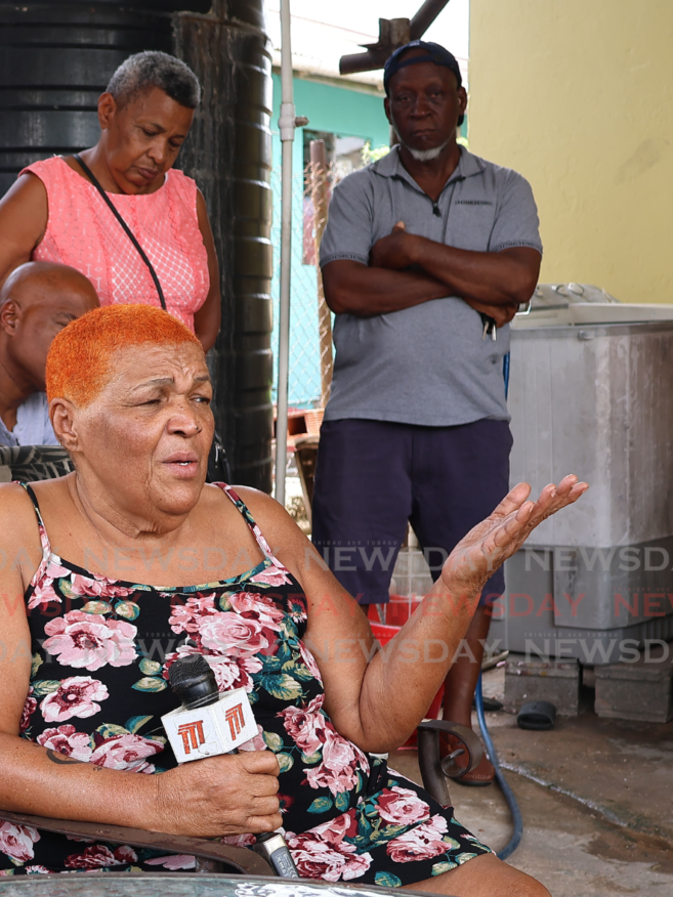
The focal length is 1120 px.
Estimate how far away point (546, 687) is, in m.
4.191
